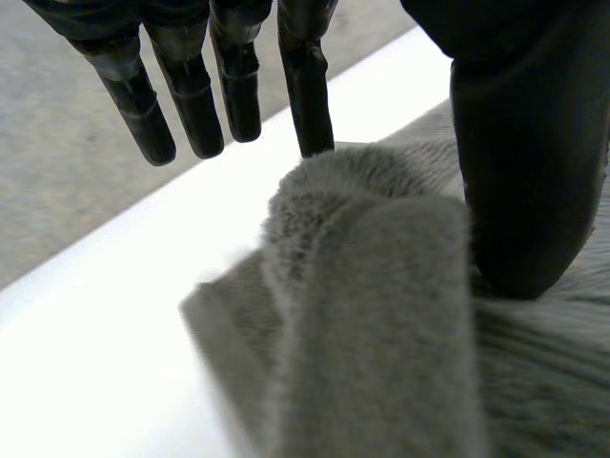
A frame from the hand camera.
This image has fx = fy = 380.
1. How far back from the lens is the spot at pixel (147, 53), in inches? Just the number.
19.2
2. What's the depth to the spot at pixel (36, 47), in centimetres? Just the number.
43.4
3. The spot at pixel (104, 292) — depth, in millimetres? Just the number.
357
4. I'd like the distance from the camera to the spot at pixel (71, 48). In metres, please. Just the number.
0.449
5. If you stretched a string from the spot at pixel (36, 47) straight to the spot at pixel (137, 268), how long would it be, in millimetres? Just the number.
300
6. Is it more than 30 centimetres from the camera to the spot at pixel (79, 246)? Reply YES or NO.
YES
